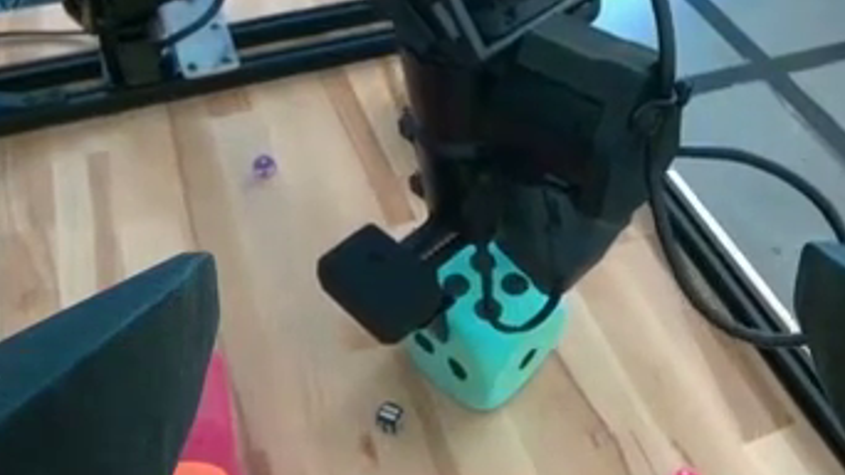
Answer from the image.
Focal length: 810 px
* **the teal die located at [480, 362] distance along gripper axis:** 31 centimetres
